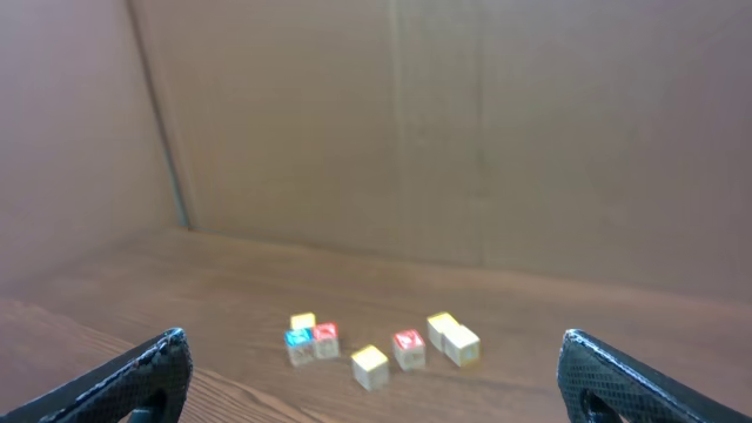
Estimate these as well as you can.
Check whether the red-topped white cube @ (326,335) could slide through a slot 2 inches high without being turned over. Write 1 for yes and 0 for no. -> 1
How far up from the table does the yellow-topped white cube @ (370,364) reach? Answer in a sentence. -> It's 1.2 inches tall.
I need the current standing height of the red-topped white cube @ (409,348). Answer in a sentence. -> I'd say 1.3 inches.
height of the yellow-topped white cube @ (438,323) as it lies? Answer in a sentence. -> I'd say 1.3 inches.
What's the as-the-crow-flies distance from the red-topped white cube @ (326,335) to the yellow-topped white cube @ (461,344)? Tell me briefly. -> Roughly 6.5 inches.
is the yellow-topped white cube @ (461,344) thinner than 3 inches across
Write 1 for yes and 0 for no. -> 1
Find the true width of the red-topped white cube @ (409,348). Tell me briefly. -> 1.4 inches wide.
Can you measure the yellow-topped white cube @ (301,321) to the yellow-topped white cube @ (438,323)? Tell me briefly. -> Around 7.2 inches.
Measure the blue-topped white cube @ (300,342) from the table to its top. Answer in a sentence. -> It stands 1.3 inches high.
